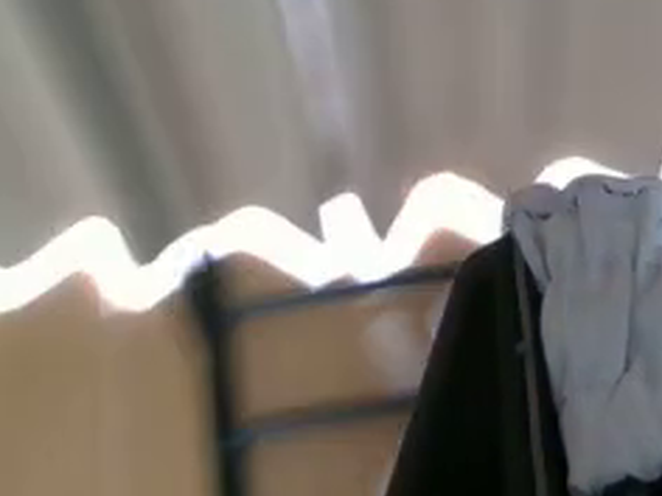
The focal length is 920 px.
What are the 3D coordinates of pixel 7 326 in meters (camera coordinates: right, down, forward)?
(-0.379, 0.096, 1.174)

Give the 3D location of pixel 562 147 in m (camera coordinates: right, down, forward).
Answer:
(0.286, -0.125, 1.109)

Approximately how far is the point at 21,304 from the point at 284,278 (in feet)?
1.048

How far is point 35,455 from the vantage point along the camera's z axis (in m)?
1.071

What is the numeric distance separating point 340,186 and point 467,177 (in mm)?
160

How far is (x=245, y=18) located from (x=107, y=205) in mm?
307

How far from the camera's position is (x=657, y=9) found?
0.934 metres

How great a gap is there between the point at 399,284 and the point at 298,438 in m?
0.228

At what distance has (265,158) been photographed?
106.2 cm

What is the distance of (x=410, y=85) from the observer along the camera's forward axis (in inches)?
39.58

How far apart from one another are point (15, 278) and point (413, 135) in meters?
0.521

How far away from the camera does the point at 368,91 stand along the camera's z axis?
978 mm

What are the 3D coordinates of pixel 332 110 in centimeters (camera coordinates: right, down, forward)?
(0.6, -14.3, 98.6)

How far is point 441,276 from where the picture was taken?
112.5 centimetres

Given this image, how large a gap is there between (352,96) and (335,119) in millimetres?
33

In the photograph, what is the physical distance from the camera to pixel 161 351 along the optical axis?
1125 millimetres

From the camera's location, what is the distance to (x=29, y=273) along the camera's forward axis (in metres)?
1.196

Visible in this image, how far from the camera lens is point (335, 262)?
115.6 cm
